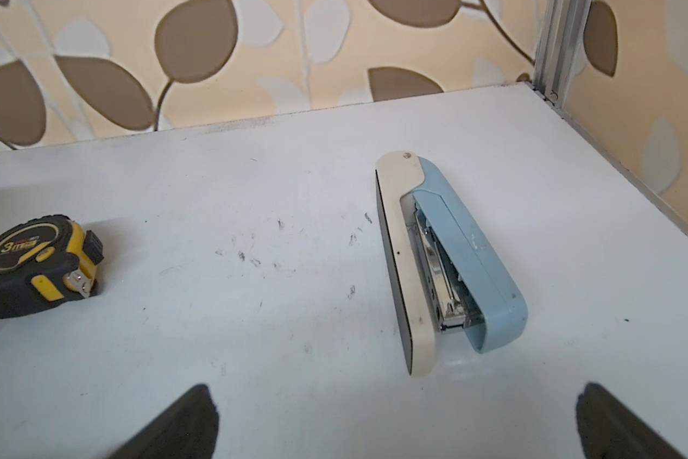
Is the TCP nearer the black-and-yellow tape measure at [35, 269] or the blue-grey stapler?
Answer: the blue-grey stapler
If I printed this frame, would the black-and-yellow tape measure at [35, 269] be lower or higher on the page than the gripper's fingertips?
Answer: higher
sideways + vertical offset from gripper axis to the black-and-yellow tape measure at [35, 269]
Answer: 22.2 cm to the left, 5.2 cm down
